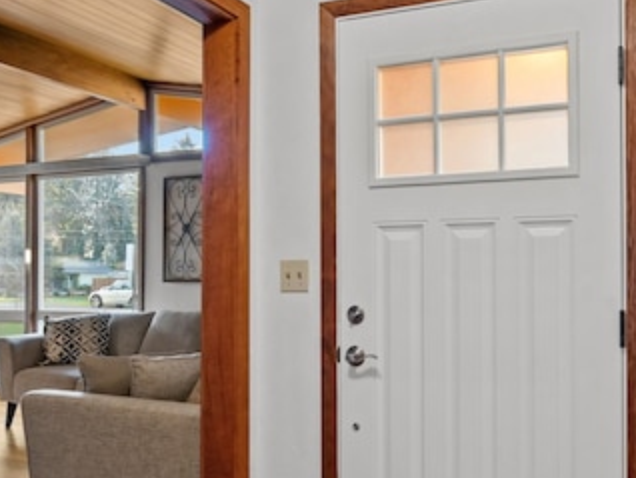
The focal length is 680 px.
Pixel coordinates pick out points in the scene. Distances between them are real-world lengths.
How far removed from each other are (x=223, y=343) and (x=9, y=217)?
538 cm

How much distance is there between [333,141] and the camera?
2359 mm

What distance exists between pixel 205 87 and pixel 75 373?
10.4 ft

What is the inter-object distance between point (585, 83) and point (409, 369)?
1.05 m

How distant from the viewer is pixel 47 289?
6695 mm

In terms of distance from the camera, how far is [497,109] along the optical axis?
7.00 ft

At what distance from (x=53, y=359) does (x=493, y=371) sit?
159 inches

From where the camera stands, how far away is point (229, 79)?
241 cm

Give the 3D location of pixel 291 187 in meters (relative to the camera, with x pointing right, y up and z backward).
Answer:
(-0.09, 0.18, -2.44)

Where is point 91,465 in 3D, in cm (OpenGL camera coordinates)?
(-87, -88, -264)

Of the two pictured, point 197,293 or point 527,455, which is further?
point 197,293

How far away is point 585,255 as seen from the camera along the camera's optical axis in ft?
6.49

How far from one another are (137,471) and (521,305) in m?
1.55

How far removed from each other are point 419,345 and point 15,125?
19.6ft

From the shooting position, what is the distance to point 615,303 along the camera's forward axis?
193 centimetres

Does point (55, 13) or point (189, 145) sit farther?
point (189, 145)

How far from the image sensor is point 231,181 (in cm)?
239

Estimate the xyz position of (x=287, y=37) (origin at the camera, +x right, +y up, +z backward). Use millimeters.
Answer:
(-102, 716, -2496)

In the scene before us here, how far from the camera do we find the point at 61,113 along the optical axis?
6.82 metres

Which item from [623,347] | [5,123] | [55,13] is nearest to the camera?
[623,347]

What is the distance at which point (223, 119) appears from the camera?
95.0 inches

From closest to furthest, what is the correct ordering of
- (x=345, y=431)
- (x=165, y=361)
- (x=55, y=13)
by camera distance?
1. (x=345, y=431)
2. (x=165, y=361)
3. (x=55, y=13)

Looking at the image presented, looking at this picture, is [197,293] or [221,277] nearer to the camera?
[221,277]
